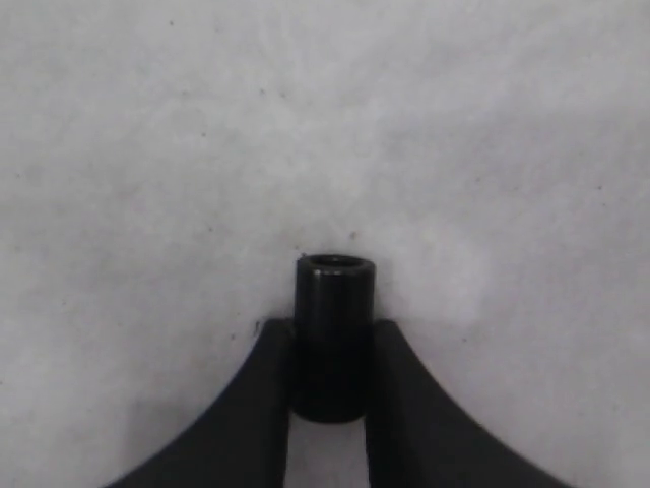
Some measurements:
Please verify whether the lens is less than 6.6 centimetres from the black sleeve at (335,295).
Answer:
no
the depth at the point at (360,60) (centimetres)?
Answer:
10.5 centimetres
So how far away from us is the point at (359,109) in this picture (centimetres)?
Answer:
10.7 centimetres
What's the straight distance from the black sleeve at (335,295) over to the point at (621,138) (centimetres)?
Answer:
7.1 centimetres
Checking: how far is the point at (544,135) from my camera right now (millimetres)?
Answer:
109 millimetres
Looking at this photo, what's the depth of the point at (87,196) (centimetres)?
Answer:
10.8 centimetres
